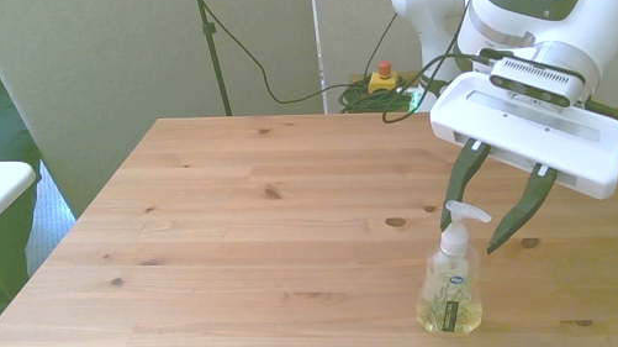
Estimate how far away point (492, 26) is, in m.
0.544
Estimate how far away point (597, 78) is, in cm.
50.2
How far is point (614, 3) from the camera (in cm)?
52.4
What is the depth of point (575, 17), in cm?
51.5
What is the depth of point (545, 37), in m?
0.517
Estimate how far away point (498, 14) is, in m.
0.527
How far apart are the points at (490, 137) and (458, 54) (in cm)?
18.2
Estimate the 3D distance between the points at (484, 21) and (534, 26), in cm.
5.6
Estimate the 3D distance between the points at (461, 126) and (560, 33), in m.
0.143
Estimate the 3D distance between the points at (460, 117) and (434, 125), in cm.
3.2
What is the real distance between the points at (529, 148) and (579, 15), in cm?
16.2
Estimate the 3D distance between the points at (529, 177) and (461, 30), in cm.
23.0
